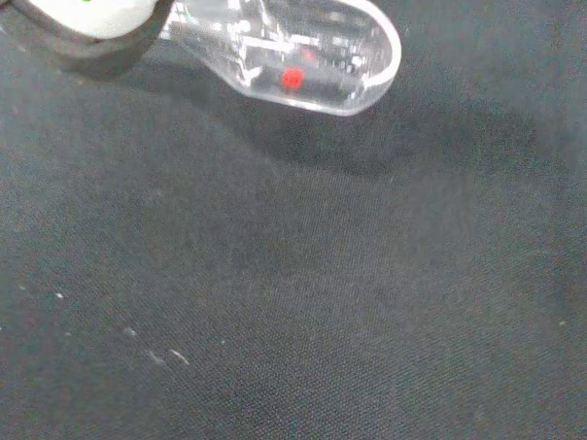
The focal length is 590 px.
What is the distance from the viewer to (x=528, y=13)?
225mm

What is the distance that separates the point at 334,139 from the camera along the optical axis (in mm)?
195

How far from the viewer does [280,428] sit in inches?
5.93

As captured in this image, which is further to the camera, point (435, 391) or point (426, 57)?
point (426, 57)

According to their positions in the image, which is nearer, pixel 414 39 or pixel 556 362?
pixel 556 362

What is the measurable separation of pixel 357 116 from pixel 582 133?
0.074 meters

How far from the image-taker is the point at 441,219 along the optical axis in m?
0.181

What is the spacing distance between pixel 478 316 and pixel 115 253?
0.105m

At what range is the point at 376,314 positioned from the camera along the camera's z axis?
6.53 inches

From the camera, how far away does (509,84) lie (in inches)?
8.16

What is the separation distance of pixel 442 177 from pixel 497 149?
0.022m

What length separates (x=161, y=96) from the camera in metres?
0.203

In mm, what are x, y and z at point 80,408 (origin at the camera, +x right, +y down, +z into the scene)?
(-54, 48, 152)

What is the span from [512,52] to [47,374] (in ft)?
0.603

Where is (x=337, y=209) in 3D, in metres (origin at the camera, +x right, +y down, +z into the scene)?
(0.014, -0.003, 0.182)

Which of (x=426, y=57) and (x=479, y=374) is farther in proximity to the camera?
(x=426, y=57)

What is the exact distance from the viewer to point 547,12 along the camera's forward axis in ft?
0.738

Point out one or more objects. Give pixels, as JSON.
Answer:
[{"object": "weighing funnel", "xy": [306, 49]}]
